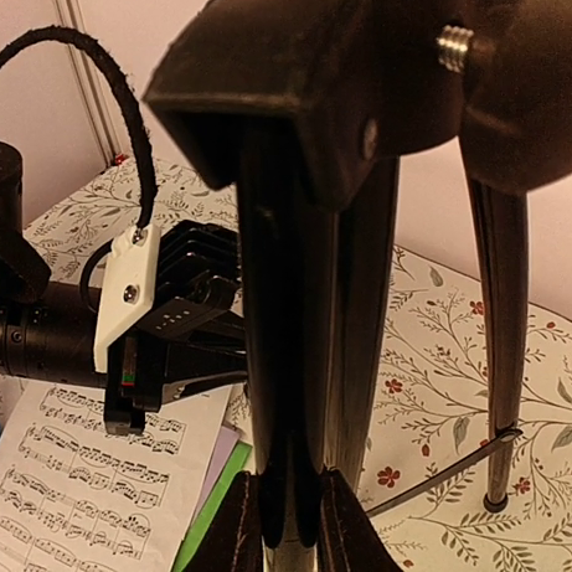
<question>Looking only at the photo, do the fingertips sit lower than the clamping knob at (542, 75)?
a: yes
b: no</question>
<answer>a: yes</answer>
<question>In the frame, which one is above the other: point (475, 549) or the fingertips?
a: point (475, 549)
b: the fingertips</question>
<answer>b: the fingertips</answer>
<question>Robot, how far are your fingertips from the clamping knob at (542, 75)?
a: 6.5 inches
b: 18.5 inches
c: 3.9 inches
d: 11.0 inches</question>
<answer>c: 3.9 inches</answer>
